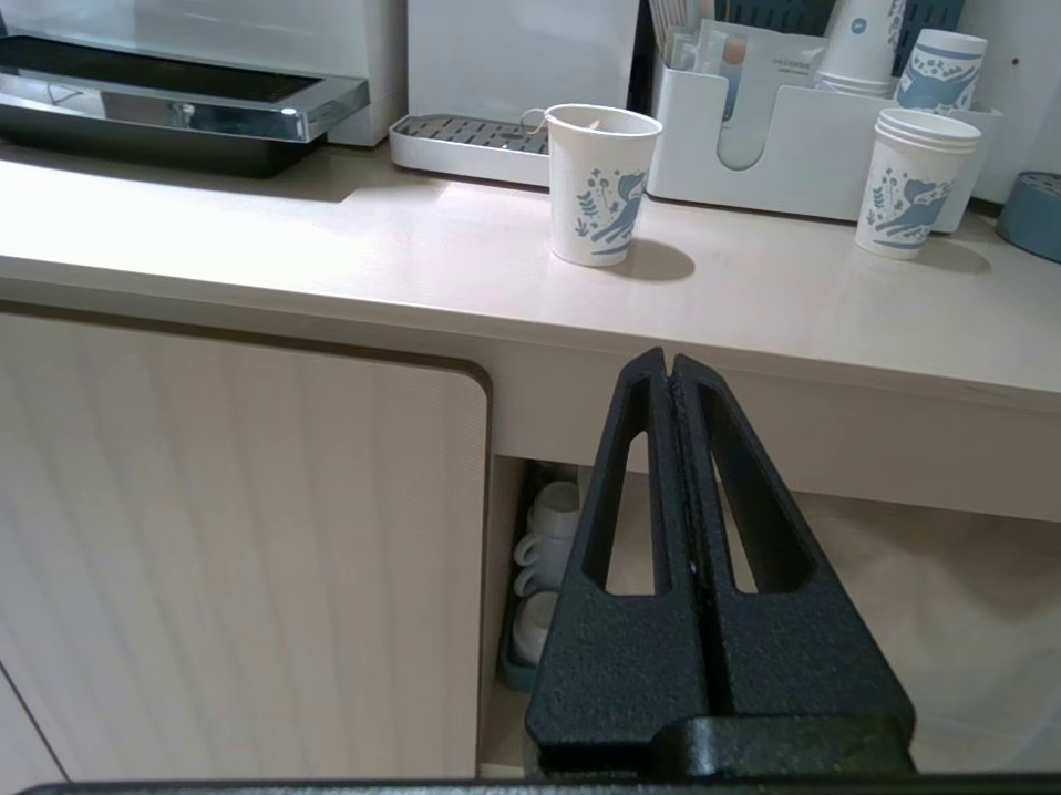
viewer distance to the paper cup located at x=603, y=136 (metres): 0.43
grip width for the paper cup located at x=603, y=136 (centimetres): 6
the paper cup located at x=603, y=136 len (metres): 0.11
